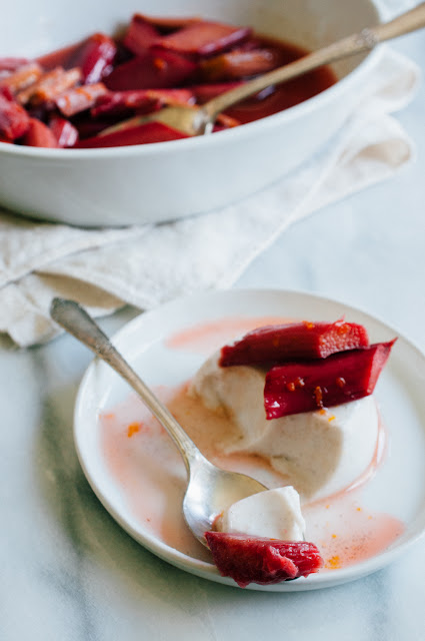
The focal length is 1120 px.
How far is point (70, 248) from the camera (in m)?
0.538
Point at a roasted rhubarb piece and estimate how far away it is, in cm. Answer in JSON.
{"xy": [294, 343], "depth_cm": 43.3}
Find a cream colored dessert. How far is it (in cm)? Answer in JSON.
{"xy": [291, 437], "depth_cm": 43.0}
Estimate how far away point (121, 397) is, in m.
0.467
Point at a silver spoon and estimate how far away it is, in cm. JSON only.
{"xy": [200, 471], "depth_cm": 42.4}
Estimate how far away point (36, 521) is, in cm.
43.0
